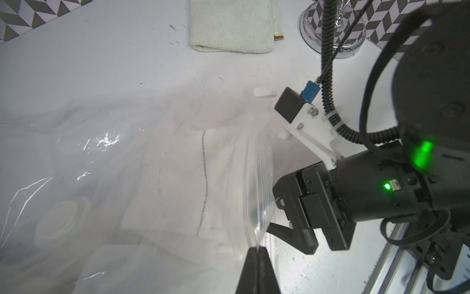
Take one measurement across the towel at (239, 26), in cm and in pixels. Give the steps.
Physical size ≈ 19.3 cm
Edges: (190, 26), (280, 26)
Apparent size = 280 - 190 = 90 px
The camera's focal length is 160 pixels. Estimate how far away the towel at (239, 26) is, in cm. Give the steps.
Depth = focal length · physical size / apparent size = 160 · 19.3 / 90 = 34.3 cm
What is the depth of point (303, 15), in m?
0.370
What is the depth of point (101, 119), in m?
0.265
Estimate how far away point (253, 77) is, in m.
0.320
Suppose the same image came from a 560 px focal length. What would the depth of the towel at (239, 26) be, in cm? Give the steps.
Depth = focal length · physical size / apparent size = 560 · 19.3 / 90 = 120.1 cm
